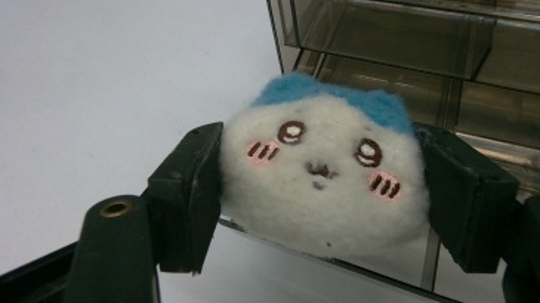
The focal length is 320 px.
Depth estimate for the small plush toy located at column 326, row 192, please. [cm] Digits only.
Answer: 7.0
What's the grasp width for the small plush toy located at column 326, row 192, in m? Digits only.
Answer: 0.050
